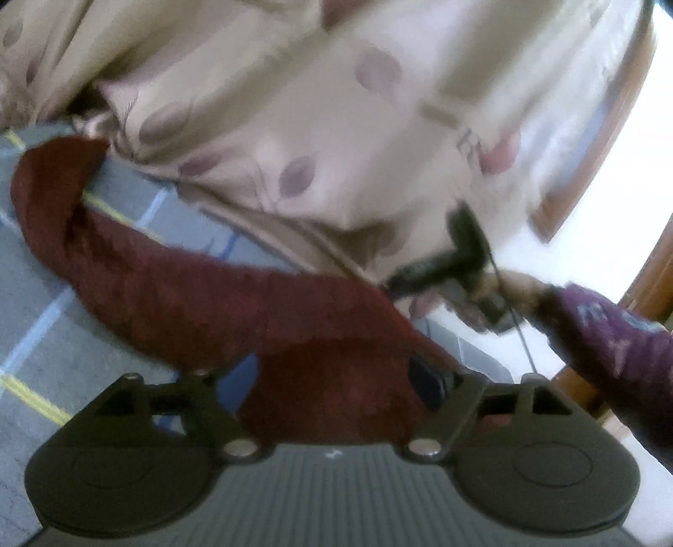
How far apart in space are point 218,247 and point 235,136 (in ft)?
0.69

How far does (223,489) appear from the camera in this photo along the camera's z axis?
0.05 m

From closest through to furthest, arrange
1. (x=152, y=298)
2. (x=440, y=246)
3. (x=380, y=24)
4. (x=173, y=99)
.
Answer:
(x=152, y=298) → (x=173, y=99) → (x=380, y=24) → (x=440, y=246)

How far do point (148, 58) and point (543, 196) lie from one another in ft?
2.60

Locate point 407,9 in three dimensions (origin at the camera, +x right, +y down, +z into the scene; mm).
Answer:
(122, -434, 367)

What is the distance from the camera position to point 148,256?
237 mm

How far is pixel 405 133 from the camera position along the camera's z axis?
0.47 metres

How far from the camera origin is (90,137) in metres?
0.28

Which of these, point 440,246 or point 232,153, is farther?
point 440,246

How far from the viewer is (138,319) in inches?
7.52

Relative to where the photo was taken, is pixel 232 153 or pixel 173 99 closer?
pixel 173 99

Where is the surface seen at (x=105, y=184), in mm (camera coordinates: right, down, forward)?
(-255, -105, 280)

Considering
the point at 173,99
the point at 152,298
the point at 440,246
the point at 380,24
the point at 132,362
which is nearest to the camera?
the point at 132,362

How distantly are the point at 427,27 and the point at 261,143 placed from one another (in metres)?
0.35

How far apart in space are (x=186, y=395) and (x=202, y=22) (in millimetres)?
539

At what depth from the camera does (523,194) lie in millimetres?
536

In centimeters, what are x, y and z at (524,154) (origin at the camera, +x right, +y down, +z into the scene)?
(37.5, -24.2, 50.8)

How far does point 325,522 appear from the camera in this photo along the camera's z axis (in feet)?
0.14

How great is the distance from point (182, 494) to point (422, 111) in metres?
0.54

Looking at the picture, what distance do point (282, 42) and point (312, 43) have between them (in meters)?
0.06

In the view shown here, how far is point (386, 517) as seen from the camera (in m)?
0.04

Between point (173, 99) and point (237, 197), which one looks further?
point (237, 197)

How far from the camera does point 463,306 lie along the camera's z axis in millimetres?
438
